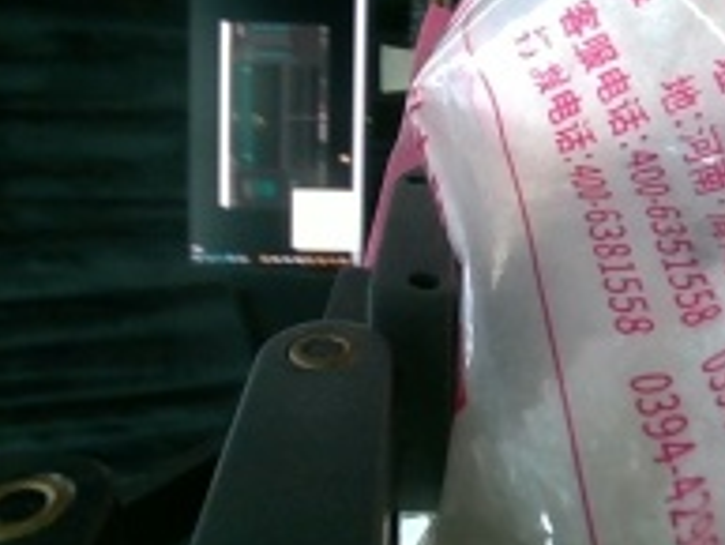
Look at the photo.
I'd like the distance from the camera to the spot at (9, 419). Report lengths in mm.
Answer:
About 2268 mm.
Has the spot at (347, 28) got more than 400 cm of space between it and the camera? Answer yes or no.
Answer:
no
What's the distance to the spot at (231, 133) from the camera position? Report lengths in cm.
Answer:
About 185.6 cm.
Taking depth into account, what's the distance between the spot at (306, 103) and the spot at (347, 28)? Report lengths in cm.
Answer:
About 18.8 cm, straight-line.
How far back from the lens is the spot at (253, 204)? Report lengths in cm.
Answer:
Close to 188.2 cm.
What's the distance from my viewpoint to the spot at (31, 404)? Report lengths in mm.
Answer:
2256 mm.
